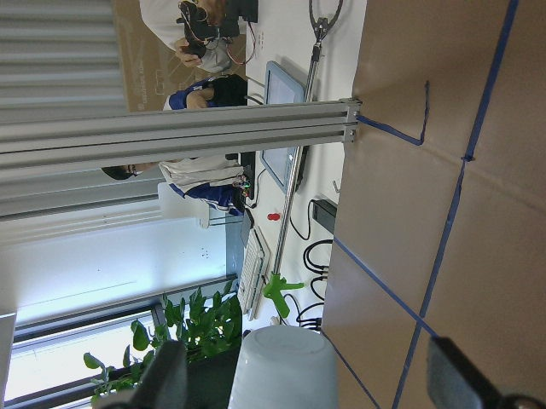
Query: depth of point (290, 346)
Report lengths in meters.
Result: 0.221m from the camera.
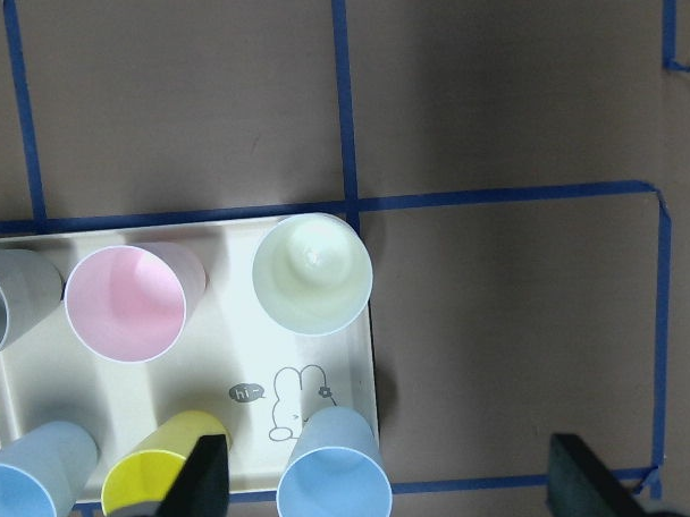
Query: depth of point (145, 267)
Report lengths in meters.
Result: 0.404m from the camera.
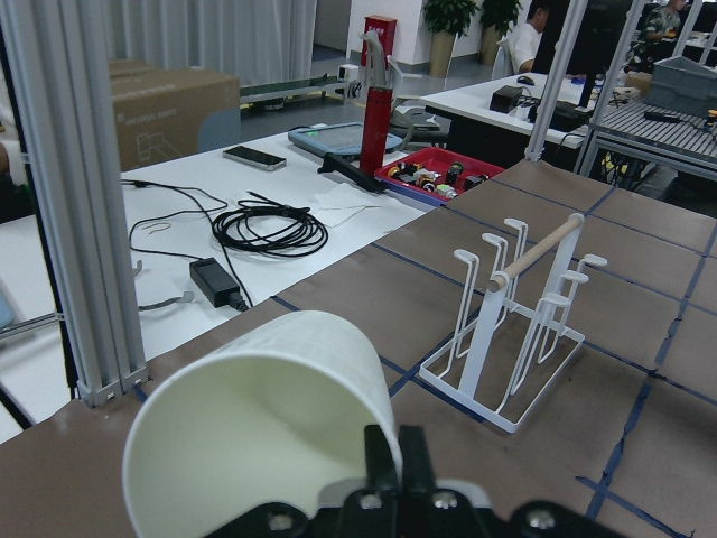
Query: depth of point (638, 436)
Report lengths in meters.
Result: 0.599m from the camera.
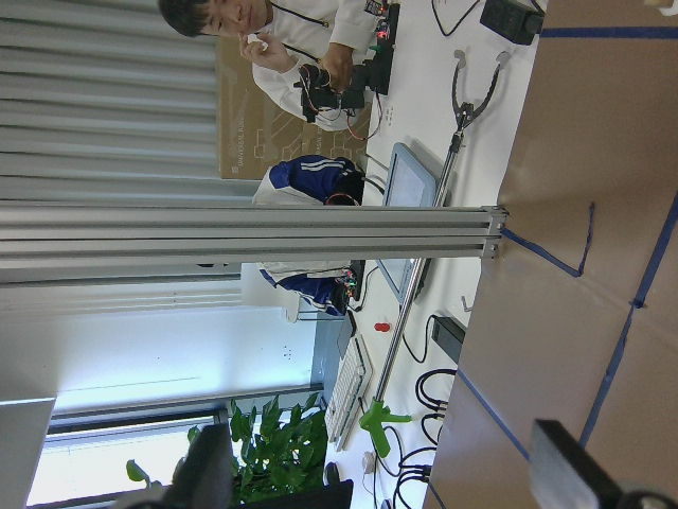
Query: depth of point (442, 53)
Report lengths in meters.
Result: 0.936m from the camera.
